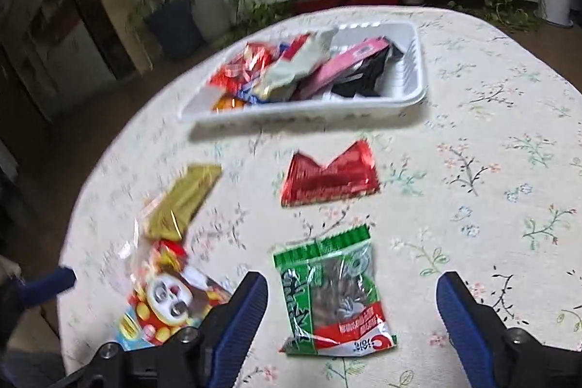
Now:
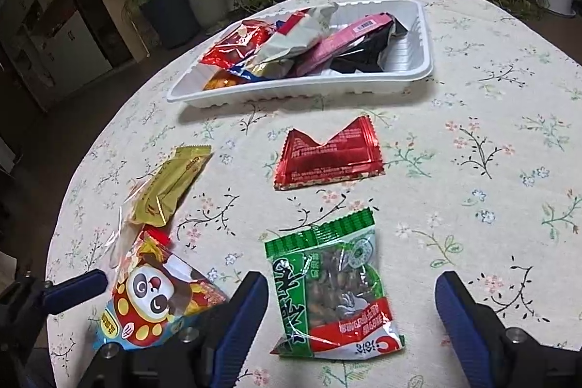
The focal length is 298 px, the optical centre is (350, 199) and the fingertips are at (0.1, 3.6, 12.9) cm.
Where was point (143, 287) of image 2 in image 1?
[163, 294]
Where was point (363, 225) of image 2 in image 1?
[360, 238]
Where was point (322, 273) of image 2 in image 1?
[325, 281]
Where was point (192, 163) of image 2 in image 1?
[203, 180]
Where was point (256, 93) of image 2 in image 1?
[262, 116]
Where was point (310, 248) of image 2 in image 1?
[314, 259]
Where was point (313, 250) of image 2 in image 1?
[317, 261]
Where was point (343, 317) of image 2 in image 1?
[343, 319]
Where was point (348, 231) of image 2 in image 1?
[347, 244]
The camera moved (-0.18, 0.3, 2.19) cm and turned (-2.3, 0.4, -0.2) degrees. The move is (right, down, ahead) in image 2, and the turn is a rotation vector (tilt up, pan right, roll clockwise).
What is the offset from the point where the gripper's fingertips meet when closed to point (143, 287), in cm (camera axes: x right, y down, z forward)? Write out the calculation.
Same point in image 1: (163, 294)
Lens distortion: too large to triangulate
Estimated depth ≈ 13.4 cm
Right of the camera ≈ -11.8 cm
Down from the camera ≈ 5.0 cm
Offset = (right, down, depth) - fingertips = (-11.8, 5.0, 13.4) - (0.1, 3.6, 12.9) = (-11.9, 1.4, 0.5) cm
Between the fingers? no
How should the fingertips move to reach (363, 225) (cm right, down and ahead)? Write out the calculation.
Same point in image 1: (360, 238)
Lens distortion: small
With the camera's turn undone = (360, 238) rotated by (2.3, -0.4, 0.2) degrees = (358, 226)
Shift in x = 358 - 363 = -5 px, too small to triangulate
Estimated depth ≈ 15.6 cm
Right of the camera = (x - centre x) * depth / focal length = (363 - 350) * 15.6 / 298 = 0.7 cm
Down from the camera = (y - centre y) * depth / focal length = (225 - 199) * 15.6 / 298 = 1.4 cm
Offset = (right, down, depth) - fingertips = (0.7, 1.4, 15.6) - (0.1, 3.6, 12.9) = (0.6, -2.2, 2.7) cm
Between the fingers? no
